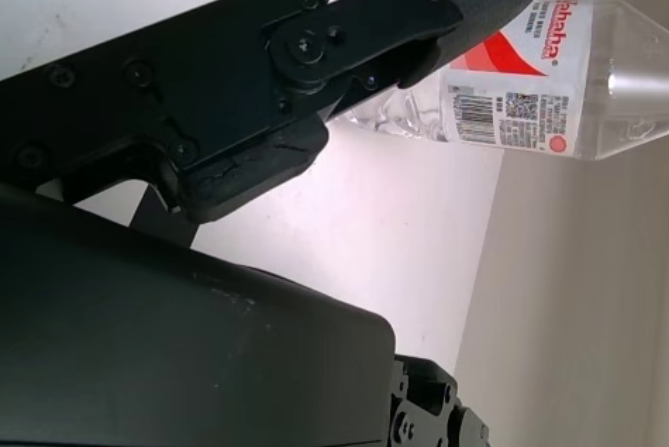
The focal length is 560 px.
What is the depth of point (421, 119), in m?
0.237
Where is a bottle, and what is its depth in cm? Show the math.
Location: (582, 79)
Edges: (559, 154), (579, 2)
Size in pixels = √((579 - 559)² + (154 - 2)²) = 153 px
Physical size ≈ 5.7 cm
Depth = focal length · physical size / size in pixels = 560 · 5.7 / 153 = 20.9 cm
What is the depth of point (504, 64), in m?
0.206
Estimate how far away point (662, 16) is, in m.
0.790
